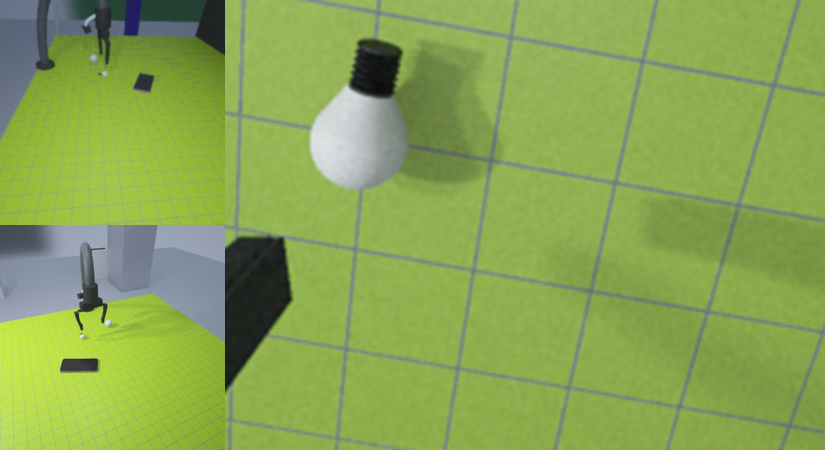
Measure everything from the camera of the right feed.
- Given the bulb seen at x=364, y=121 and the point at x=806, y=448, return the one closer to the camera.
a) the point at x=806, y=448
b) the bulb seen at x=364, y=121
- b
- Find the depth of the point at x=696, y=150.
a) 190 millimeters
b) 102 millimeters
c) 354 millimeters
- a
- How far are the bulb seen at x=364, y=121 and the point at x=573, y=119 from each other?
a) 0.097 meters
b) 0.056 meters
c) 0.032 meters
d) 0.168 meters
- b
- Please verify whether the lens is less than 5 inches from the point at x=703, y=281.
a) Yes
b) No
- b
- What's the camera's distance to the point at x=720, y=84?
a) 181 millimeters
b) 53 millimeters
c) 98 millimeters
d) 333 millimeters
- a
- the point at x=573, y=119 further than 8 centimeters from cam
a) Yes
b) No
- a
